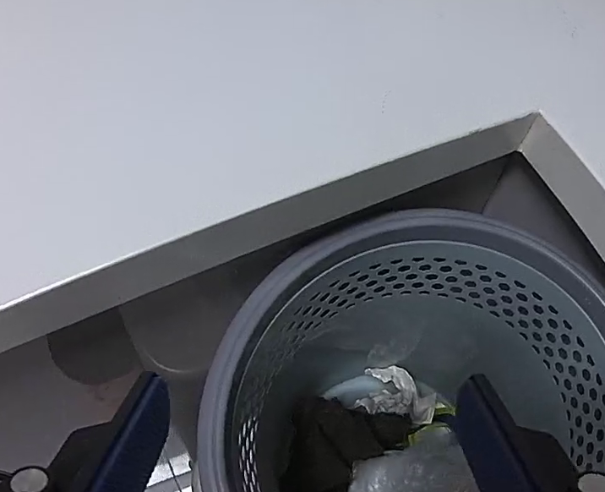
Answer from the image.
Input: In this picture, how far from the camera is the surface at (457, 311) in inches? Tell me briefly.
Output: 15.1 inches or so.
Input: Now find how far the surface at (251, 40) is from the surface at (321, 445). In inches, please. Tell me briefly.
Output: That's roughly 12.6 inches.
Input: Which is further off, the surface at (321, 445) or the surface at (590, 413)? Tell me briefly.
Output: The surface at (321, 445) is deeper.
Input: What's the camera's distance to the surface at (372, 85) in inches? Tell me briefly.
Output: I'd estimate 10.7 inches.
